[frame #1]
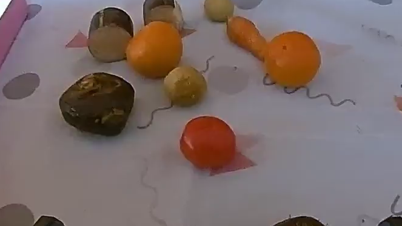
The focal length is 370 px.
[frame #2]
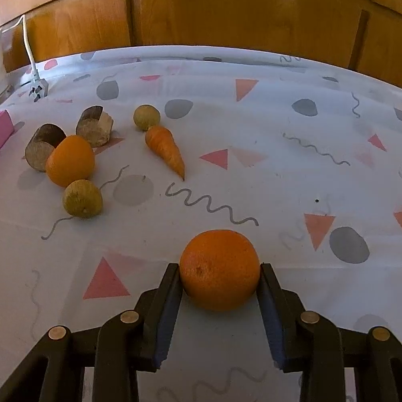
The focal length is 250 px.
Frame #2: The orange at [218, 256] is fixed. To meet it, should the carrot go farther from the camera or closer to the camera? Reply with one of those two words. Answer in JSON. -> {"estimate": "closer"}
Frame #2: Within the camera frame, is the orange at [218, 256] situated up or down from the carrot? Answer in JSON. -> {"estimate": "down"}
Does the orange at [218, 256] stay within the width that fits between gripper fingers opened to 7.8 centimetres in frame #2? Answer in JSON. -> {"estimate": true}
